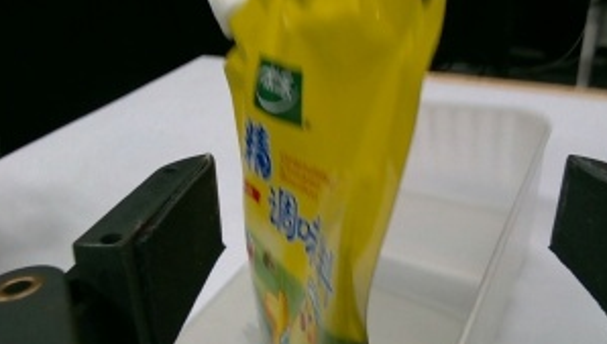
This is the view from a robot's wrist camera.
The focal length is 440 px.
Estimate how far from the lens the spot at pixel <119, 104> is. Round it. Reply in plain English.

69 cm, roughly.

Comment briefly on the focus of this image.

Soft and slightly blurry

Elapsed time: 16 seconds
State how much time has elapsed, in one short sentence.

16 seconds have elapsed.

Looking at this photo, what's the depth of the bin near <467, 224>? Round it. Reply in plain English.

Roughly 26 cm from the viewpoint.

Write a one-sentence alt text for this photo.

A yellow pouch with Chinese lettering stands between dark gripper jaws, with a translucent white bin on a white table behind it.

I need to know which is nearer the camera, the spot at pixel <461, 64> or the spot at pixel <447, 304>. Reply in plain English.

Looks like the spot at pixel <447, 304>.

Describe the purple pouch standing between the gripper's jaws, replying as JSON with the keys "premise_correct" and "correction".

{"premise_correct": false, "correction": "The pouch between the jaws is yellow, not purple."}

